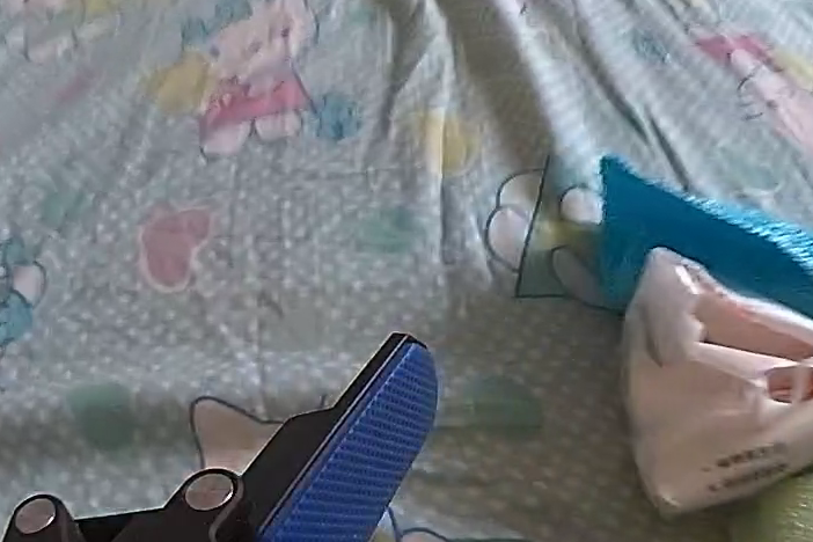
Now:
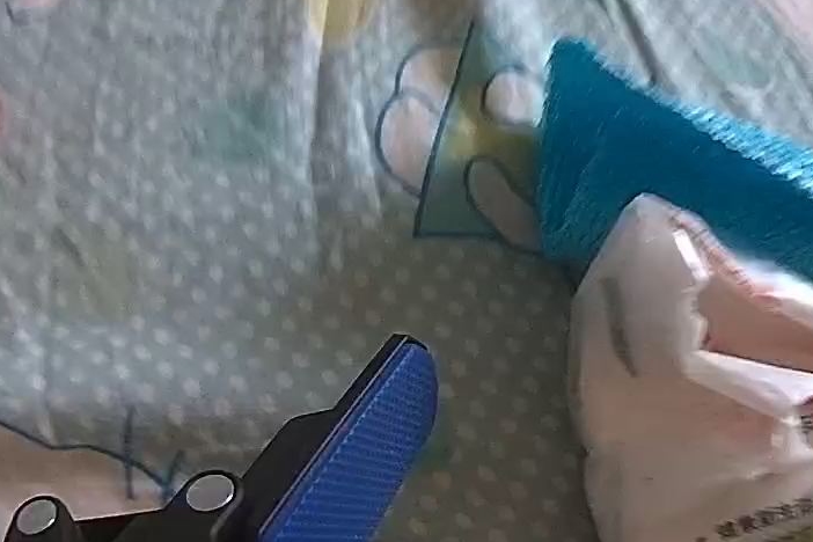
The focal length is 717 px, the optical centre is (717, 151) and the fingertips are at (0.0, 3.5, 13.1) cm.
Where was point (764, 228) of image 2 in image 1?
[755, 275]
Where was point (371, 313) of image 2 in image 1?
[487, 344]
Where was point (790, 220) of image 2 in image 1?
[775, 269]
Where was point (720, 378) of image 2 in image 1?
[710, 356]
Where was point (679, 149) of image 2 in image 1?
[694, 227]
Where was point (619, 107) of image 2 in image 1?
[649, 201]
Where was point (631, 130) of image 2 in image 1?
[659, 217]
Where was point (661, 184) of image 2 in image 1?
[676, 246]
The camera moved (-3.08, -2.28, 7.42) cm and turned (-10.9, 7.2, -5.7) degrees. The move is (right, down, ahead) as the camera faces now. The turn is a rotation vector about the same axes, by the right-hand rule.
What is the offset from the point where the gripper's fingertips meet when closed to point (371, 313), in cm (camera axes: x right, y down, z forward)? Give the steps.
In image 1: (487, 344)
Lens distortion: large, but it mostly cancels out here
With the camera's turn undone = (487, 344) rotated by (10.9, -7.2, 5.7) degrees = (380, 181)
Parallax in y = 181 - 313 = -132 px
Pixels from centre = 181 - 151 = 30 px
Depth = (focal length × move down - pixels from centre × move ahead) / parallax = (717 × (-2.28) - 30 × 7.42) / (-132) = (-1634.76 - 222.6) / (-132) = -1857.36 / (-132) = 14.1 cm
Right of the camera ≈ -7.6 cm
Down from the camera ≈ 3.5 cm
Offset = (right, down, depth) - fingertips = (-7.6, 3.5, 14.1) - (0.0, 3.5, 13.1) = (-7.6, 0.0, 1.0) cm
Between the fingers? no
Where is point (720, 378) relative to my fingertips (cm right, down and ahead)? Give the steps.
In image 1: (710, 356)
Lens distortion: small
With the camera's turn undone = (710, 356) rotated by (10.9, -7.2, 5.7) degrees = (608, 210)
Parallax in y = 210 - 378 = -168 px
Pixels from centre = 210 - 151 = 59 px
Depth = (focal length × move down - pixels from centre × move ahead) / parallax = (717 × (-2.28) - 59 × 7.42) / (-168) = (-1634.76 - 437.78) / (-168) = -2072.54 / (-168) = 12.3 cm
Right of the camera = (x - centre x) × depth / focal length = (720 - 717) × 12.3 / 717 = 0.1 cm
Down from the camera = (y - centre y) × depth / focal length = (378 - 151) × 12.3 / 717 = 3.9 cm
Offset = (right, down, depth) - fingertips = (0.1, 3.9, 12.3) - (0.0, 3.5, 13.1) = (0.1, 0.4, -0.8) cm
Between the fingers? yes
